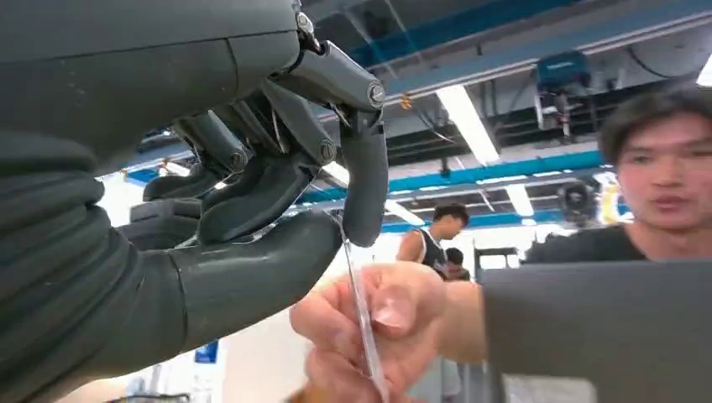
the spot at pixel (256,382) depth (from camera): 554 millimeters.
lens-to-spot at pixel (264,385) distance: 566 millimeters.
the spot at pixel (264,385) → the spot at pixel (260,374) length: 20 millimeters.
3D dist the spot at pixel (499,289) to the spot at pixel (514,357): 57 millimeters.
